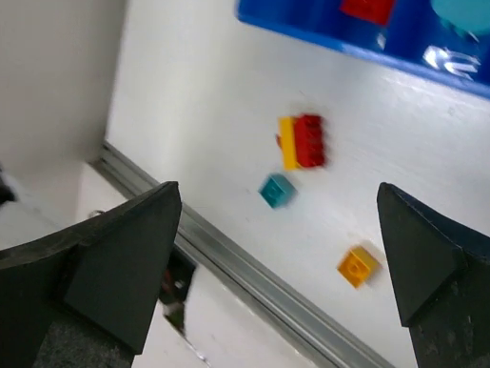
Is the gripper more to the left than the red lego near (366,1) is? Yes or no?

Yes

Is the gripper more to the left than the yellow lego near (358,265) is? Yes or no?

Yes

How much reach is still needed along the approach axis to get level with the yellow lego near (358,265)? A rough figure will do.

0.08 m from the fingertips.

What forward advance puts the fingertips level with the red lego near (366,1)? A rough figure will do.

It's 0.26 m.

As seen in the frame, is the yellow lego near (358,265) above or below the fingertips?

In the frame, the yellow lego near (358,265) is below the fingertips.

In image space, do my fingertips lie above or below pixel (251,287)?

In the image, the fingertips are above pixel (251,287).

